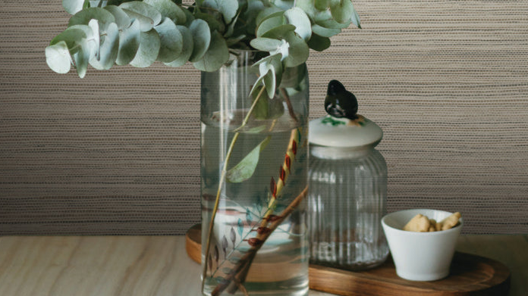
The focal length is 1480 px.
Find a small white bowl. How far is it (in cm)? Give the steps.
Location: (420, 245)
Endpoints: (385, 214), (449, 271)
Apparent span = sqrt((449 - 385)^2 + (271 - 214)^2) = 86 px
Physical span: about 8.0 cm
Depth = focal length * physical span / apparent span = 1480 * 8.0 / 86 = 137.7 cm
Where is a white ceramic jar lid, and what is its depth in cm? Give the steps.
Location: (344, 132)
Endpoints: (308, 131), (381, 133)
Apparent span = sqrt((381 - 308)^2 + (133 - 131)^2) = 73 px
Physical span: about 7.1 cm
Depth = focal length * physical span / apparent span = 1480 * 7.1 / 73 = 143.9 cm
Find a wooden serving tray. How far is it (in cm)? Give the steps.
Location: (401, 291)
Endpoints: (188, 253), (507, 291)
Apparent span = sqrt((507 - 188)^2 + (291 - 253)^2) = 321 px
Physical span: about 30.0 cm
Depth = focal length * physical span / apparent span = 1480 * 30.0 / 321 = 138.3 cm
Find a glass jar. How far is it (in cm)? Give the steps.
Location: (347, 192)
Endpoints: (344, 118), (349, 269)
Apparent span = sqrt((349 - 344)^2 + (269 - 118)^2) = 151 px
Physical span: about 14.7 cm
Depth = focal length * physical span / apparent span = 1480 * 14.7 / 151 = 144.1 cm
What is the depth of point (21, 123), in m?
1.758
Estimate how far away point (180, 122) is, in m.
1.760
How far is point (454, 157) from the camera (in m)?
1.776
